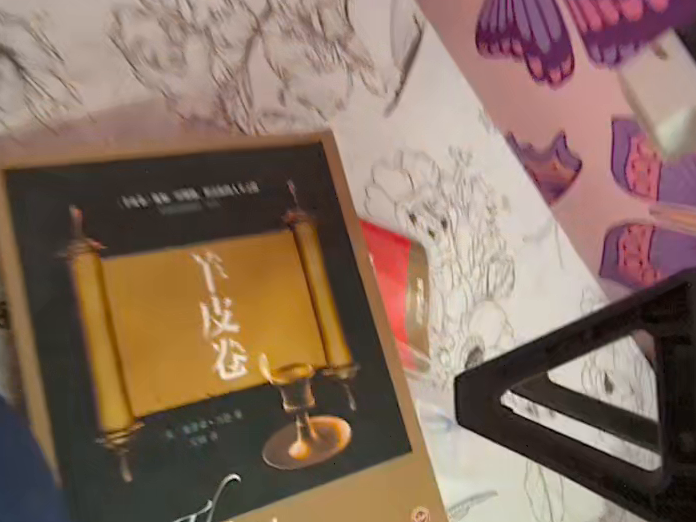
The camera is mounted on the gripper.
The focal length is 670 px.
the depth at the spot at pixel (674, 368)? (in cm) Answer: 17.3 cm.
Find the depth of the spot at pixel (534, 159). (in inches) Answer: 23.1 in.
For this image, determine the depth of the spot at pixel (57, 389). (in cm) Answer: 24.7 cm.
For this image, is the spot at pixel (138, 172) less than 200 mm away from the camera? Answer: No.
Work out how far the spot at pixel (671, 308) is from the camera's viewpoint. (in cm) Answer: 16.9 cm.
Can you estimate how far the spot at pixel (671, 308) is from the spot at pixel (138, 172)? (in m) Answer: 0.207 m.
